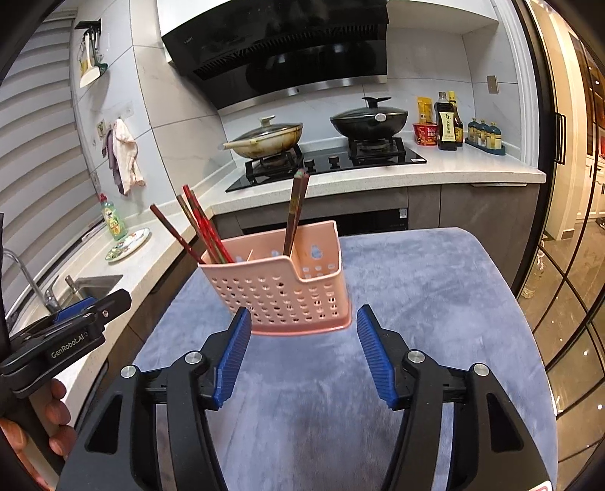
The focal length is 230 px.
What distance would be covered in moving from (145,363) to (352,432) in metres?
0.381

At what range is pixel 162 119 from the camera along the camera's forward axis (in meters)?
0.670

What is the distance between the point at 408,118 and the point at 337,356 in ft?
3.970

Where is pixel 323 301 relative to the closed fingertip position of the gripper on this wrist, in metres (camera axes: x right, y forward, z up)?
(0.024, 0.168, -0.025)

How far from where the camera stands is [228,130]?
1151mm

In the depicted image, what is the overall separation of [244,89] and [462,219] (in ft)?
3.690

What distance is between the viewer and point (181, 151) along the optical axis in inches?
31.56

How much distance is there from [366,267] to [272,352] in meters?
0.226

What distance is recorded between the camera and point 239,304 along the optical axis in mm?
322

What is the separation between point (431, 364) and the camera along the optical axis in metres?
0.067

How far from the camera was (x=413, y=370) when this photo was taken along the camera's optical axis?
0.067m

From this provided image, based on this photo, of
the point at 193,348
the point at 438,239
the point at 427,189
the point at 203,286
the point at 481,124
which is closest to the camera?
the point at 193,348

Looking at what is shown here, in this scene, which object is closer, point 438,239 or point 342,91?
point 438,239

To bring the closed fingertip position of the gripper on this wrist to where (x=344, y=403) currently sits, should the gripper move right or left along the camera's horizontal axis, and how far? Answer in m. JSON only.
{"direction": "right", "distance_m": 0.047}

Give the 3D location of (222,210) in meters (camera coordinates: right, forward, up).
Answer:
(-0.288, 0.782, 0.152)

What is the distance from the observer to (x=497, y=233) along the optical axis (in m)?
0.691

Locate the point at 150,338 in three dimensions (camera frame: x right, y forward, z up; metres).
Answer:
(-0.318, 0.388, -0.177)

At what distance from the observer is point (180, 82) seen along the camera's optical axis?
28.90 inches

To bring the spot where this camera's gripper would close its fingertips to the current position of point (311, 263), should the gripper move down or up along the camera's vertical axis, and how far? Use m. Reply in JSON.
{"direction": "up", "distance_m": 0.023}

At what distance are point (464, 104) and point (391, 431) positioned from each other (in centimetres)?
145.3

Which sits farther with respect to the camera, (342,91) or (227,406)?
(342,91)

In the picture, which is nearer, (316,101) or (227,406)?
(227,406)

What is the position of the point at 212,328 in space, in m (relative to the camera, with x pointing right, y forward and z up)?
(-0.165, 0.385, -0.134)

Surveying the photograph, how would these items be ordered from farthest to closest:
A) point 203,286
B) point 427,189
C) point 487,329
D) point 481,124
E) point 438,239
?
point 481,124, point 427,189, point 203,286, point 438,239, point 487,329

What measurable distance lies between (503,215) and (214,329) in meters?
0.997

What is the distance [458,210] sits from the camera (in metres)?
0.676

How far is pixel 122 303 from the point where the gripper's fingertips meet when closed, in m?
0.147
